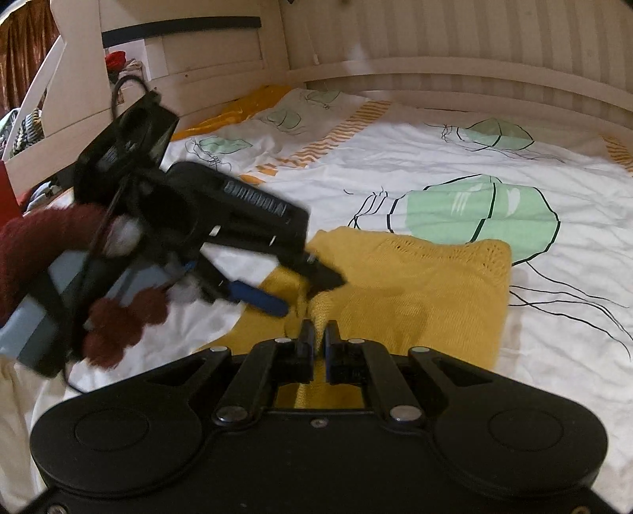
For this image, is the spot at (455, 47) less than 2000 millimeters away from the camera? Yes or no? Yes
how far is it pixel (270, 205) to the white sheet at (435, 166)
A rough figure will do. 444 millimeters
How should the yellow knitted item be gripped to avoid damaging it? Gently, without snagging the knit
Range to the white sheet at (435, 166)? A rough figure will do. 491 millimeters
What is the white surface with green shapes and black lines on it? It is patterned bedding spread over a bed.
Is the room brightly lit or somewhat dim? Somewhat dim
